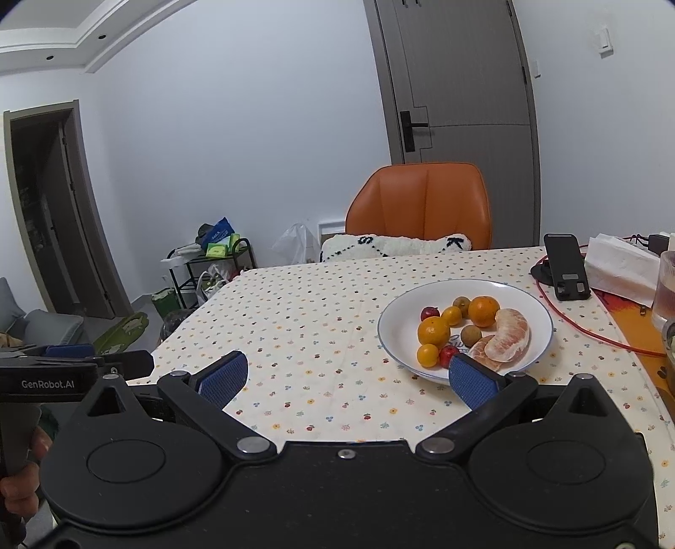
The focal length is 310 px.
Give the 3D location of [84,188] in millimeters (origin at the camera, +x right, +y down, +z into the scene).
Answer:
(-2238, -774, 1898)

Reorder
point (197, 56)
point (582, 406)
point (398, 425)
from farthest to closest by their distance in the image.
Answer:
point (197, 56) → point (398, 425) → point (582, 406)

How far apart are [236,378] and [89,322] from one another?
11.475 feet

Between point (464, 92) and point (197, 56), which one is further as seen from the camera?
point (197, 56)

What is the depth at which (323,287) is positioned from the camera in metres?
0.58

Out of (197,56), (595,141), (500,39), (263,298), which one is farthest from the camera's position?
(197,56)

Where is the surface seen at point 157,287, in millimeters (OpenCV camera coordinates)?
(-1685, 64, 2449)

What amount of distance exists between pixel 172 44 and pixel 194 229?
1.45 meters

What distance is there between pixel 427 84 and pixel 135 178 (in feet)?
7.38

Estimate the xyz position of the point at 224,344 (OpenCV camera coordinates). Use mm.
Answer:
(-187, 97, 446)

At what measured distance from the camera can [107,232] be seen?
216.3cm

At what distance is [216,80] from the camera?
1.64 m

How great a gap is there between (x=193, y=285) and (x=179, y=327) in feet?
6.52

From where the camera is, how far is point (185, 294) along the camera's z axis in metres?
2.23

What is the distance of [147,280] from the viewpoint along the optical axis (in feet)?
8.04

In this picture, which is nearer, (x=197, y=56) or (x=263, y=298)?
(x=263, y=298)

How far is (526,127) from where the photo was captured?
4.731ft

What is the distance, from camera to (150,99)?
5.695 feet

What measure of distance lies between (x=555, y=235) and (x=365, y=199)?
656mm

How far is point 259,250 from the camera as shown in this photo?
2.11 m

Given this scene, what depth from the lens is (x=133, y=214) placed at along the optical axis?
7.175ft

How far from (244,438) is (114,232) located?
9.911 ft

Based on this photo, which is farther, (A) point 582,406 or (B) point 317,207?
(B) point 317,207
